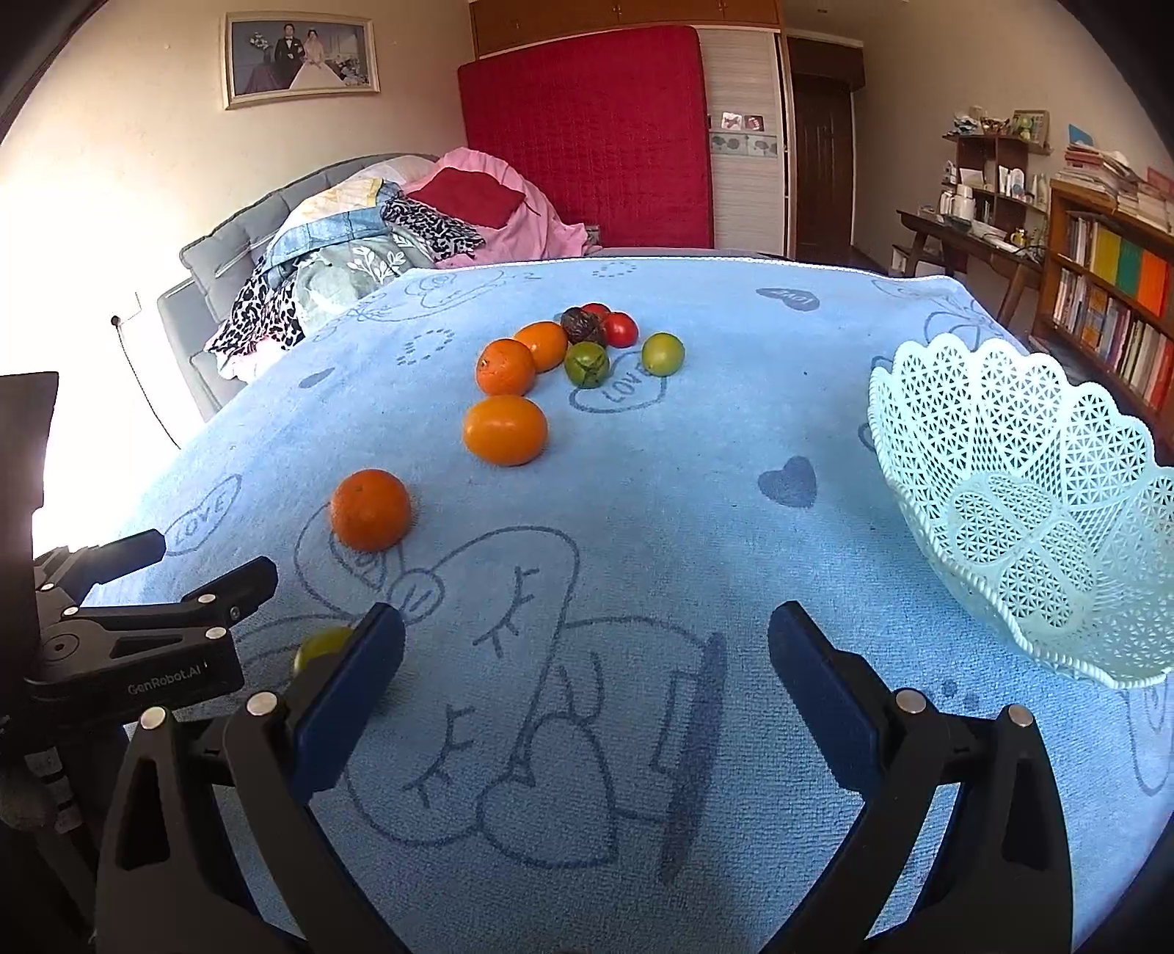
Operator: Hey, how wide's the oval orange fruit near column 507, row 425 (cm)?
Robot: 4.3 cm
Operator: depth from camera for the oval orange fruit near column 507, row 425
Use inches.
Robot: 8.6 in
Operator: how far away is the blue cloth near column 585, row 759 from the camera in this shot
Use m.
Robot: 0.123 m
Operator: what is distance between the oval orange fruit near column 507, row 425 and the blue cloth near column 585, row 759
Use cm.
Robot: 15.4 cm
